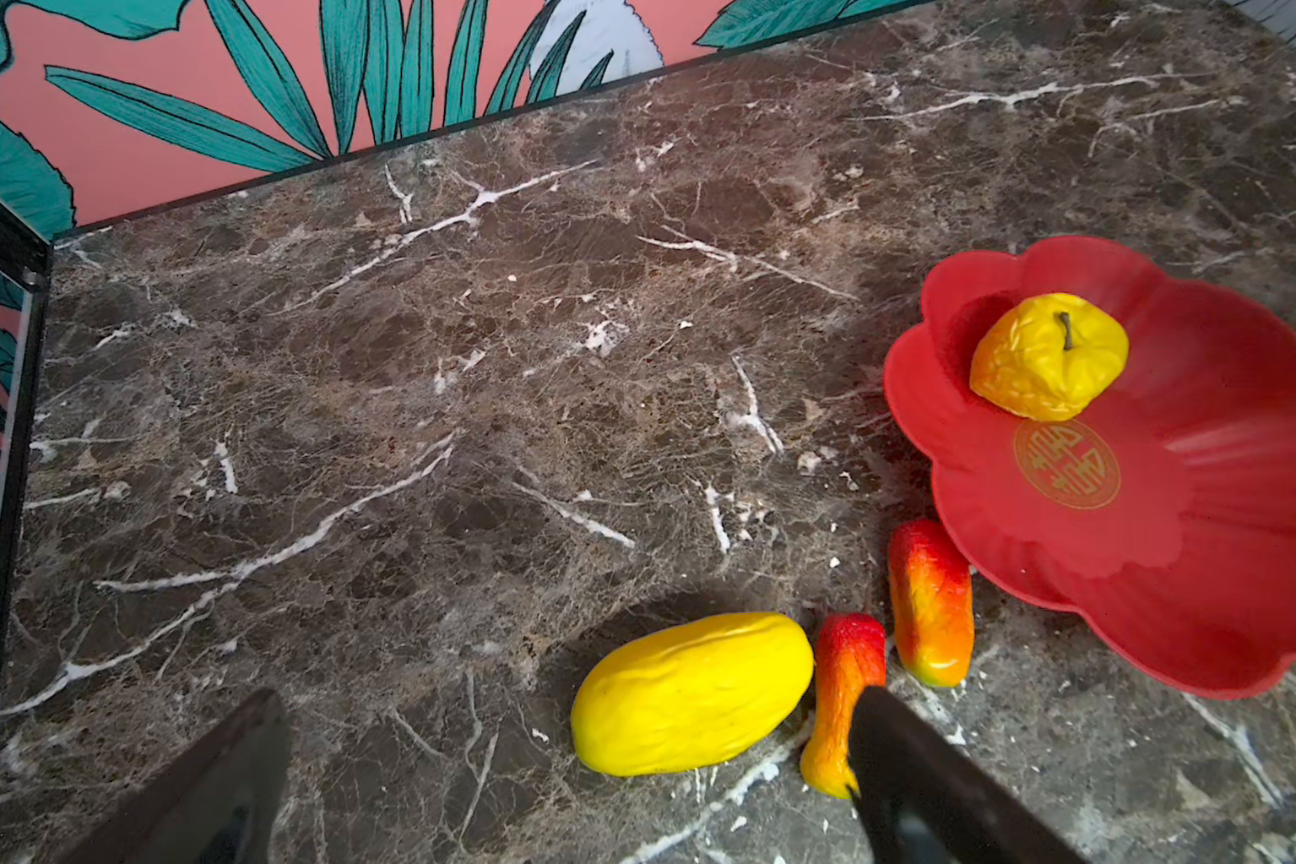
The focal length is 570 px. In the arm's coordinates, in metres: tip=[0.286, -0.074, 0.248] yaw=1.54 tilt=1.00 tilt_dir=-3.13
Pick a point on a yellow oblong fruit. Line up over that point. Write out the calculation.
Yellow oblong fruit: at (691, 693)
Where the gripper would land: (587, 745)
Error right in the image ≈ 0.050 m
Error up in the image ≈ 0.020 m
Image right, in the arm's axes = (cos(yaw), sin(yaw)) = (cos(1.54), sin(1.54)) = (0.031, 1.000)
Image up, in the arm's axes = (-sin(yaw), cos(yaw)) = (-1.000, 0.031)
Move = error right × image right + error up × image up = 0.050 × (0.031, 1.000) + 0.020 × (-1.000, 0.031) = (-0.018, 0.051) m
Goal = tip + move = (0.286, -0.074) + (-0.018, 0.051) = (0.268, -0.023) m
Distance to move = √((-0.018)² + 0.051²) = 0.054 m
Lined up before the move (within 0.02 m)? 0.054 ≥ 0.02, so no
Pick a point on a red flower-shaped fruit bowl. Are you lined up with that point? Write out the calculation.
Red flower-shaped fruit bowl: at (1186, 513)
Where the gripper would land: (587, 745)
Error right in the image ≈ 0.342 m
Error up in the image ≈ 0.104 m
Image right, in the arm's axes = (cos(yaw), sin(yaw)) = (cos(1.54), sin(1.54)) = (0.031, 1.000)
Image up, in the arm's axes = (-sin(yaw), cos(yaw)) = (-1.000, 0.031)
Move = error right × image right + error up × image up = 0.342 × (0.031, 1.000) + 0.104 × (-1.000, 0.031) = (-0.093, 0.345) m
Goal = tip + move = (0.286, -0.074) + (-0.093, 0.345) = (0.193, 0.271) m
Distance to move = √((-0.093)² + 0.345²) = 0.357 m
Lined up (within 0.02 m)? 0.357 ≥ 0.02, so no
